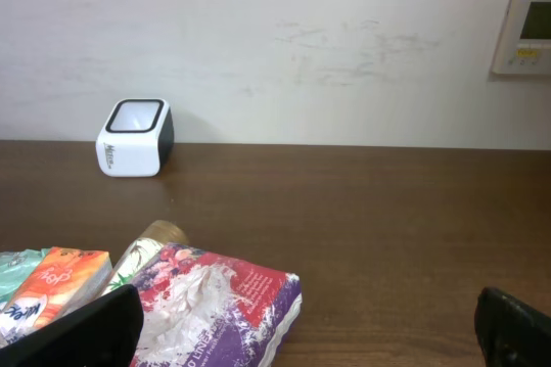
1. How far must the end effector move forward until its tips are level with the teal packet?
Approx. 0.152 meters.
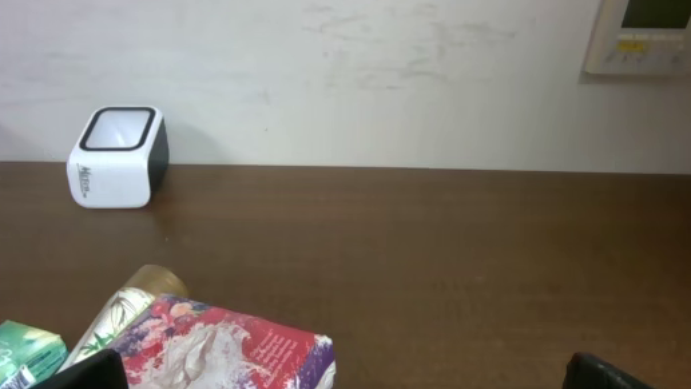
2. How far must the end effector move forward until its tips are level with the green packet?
Approx. 0.136 meters.
